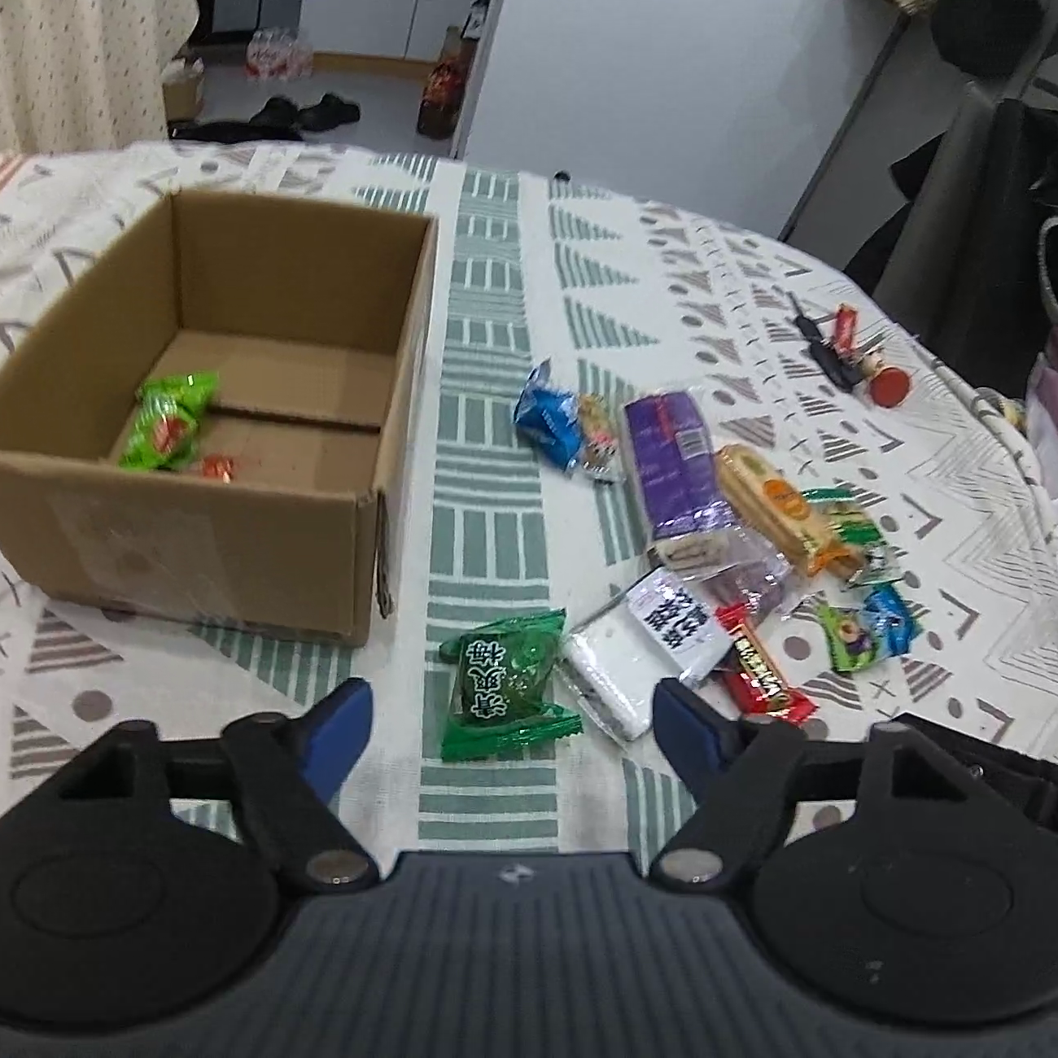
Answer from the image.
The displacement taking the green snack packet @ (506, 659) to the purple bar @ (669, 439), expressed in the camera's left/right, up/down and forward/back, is 90 millimeters to the right, 102 millimeters up and 102 millimeters forward.
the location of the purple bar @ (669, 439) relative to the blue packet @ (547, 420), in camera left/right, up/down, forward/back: 69 millimeters to the right, 7 millimeters down and 12 millimeters forward
